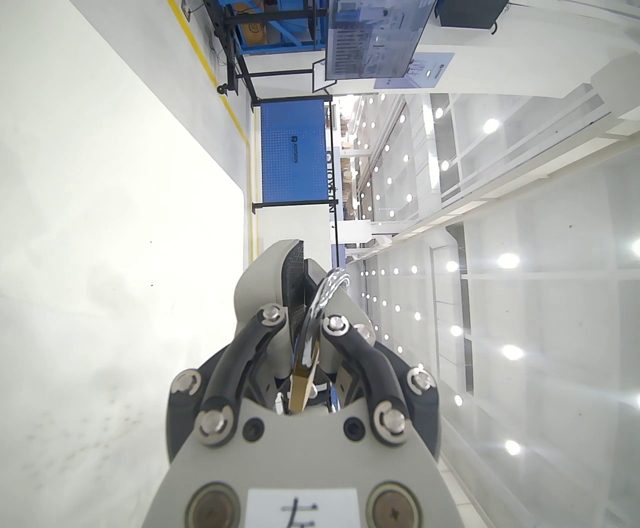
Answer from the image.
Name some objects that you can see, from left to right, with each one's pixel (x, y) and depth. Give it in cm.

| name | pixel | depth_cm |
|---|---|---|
| blue pegboard panel | [294, 148] | 334.3 |
| blue metal rack | [309, 34] | 237.8 |
| large display screen | [367, 39] | 196.9 |
| blue wall poster | [425, 70] | 291.4 |

